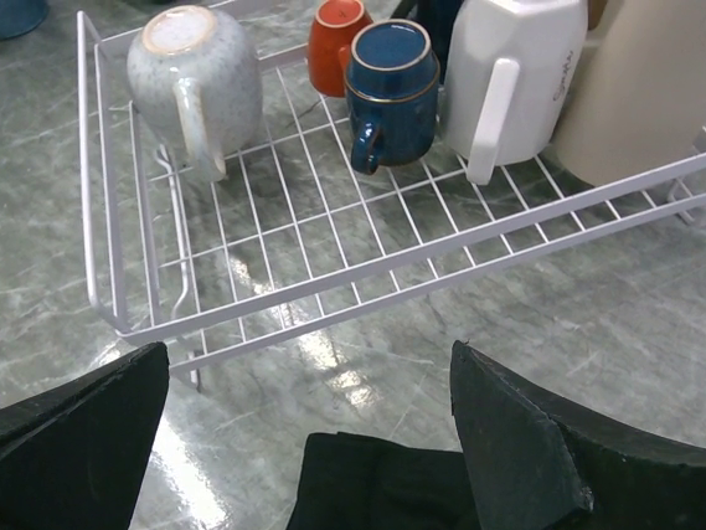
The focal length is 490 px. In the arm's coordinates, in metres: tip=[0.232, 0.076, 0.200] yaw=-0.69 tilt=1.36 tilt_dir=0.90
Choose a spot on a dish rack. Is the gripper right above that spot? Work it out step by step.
Dish rack: pixel (413, 253)
Going straight down, the gripper lands at: (350, 453)
Gap right in the image ~ 0.043 m
Gap up in the image ~ 0.088 m
Image right, in the arm's axes = (cos(yaw), sin(yaw)) = (cos(-0.69), sin(-0.69)) = (0.771, -0.637)
Image up, in the arm's axes = (-sin(yaw), cos(yaw)) = (0.637, 0.771)
Move = gap right * image right + gap up * image up = 0.043 * (0.771, -0.637) + 0.088 * (0.637, 0.771) = (0.089, 0.040) m
Target = tip + move = (0.232, 0.076) + (0.089, 0.040) = (0.321, 0.116) m
Distance to move = sqrt(0.089**2 + 0.040**2) = 0.098 m
Lined up (within 0.02 m)? 0.098 >= 0.02, so no
